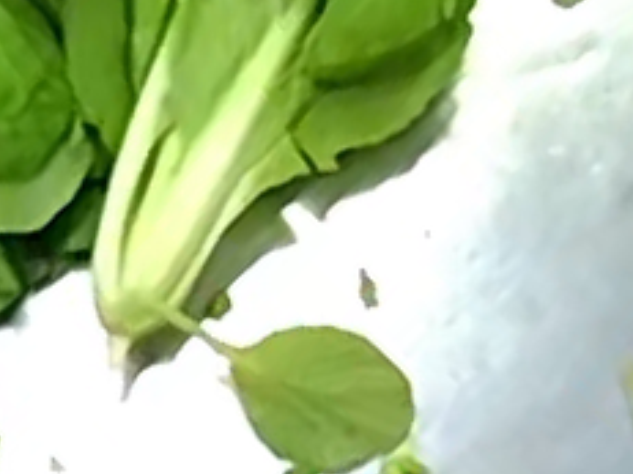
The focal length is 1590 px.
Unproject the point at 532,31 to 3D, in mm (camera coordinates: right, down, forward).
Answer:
(69, -65, 507)

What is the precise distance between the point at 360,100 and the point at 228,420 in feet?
0.330

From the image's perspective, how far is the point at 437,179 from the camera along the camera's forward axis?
1.613 ft

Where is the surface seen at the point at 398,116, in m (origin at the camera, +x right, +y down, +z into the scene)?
(0.024, -0.035, 0.469)

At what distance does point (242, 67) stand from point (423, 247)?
0.253ft

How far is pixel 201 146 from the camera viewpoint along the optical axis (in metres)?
0.452

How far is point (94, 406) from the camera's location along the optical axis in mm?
460

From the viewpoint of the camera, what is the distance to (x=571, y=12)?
50.9 centimetres

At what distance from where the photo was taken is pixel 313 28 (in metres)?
0.459

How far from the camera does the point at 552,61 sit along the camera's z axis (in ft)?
1.653

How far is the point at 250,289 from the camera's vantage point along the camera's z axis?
47.9 centimetres

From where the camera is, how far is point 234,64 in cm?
46.0

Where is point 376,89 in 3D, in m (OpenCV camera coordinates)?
(0.018, -0.043, 0.465)

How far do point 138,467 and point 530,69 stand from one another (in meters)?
0.175

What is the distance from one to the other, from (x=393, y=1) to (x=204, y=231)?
85 millimetres

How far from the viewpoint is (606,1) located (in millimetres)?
511
